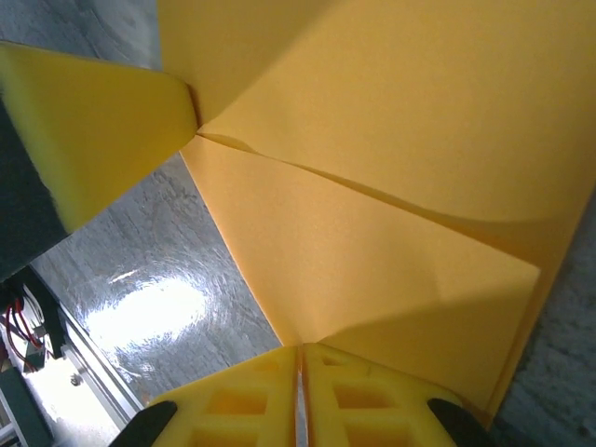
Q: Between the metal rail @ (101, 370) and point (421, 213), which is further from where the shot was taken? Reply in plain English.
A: The metal rail @ (101, 370) sits farther back.
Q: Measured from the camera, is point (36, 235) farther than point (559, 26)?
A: yes
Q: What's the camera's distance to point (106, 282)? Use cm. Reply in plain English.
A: I'd estimate 18.4 cm.
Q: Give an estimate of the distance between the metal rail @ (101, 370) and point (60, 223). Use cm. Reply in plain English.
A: Around 22.8 cm.
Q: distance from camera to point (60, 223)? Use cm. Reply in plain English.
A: Estimated at 7.2 cm.
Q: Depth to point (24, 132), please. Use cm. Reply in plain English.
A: That's 6.4 cm.
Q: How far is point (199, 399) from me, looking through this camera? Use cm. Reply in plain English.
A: Approximately 6.4 cm.
